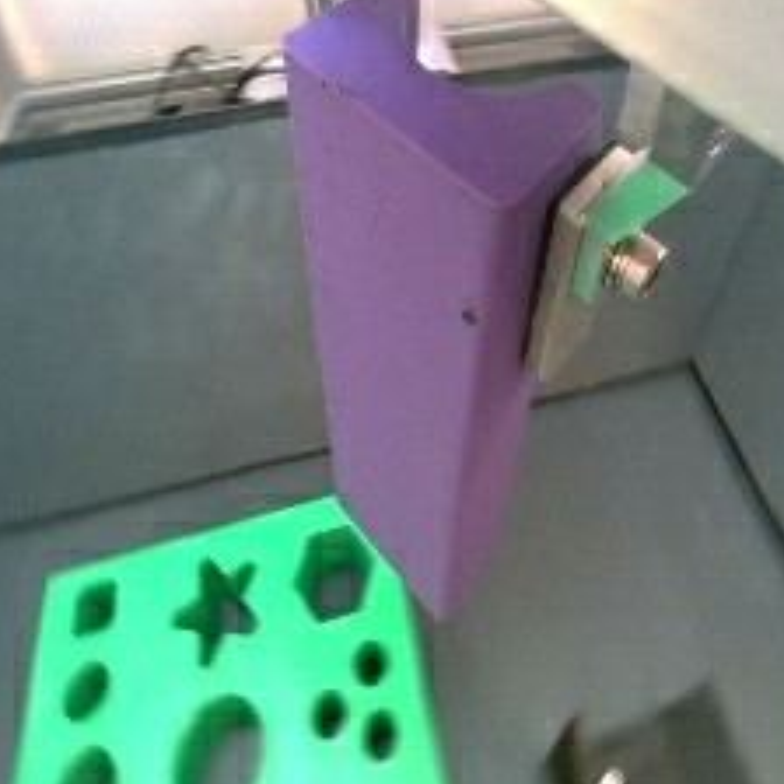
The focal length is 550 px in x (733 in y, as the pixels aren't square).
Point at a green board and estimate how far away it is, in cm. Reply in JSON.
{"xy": [288, 624], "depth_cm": 34.8}
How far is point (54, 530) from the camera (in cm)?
43.4
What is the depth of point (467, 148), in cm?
10.1
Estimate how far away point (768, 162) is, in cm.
49.8
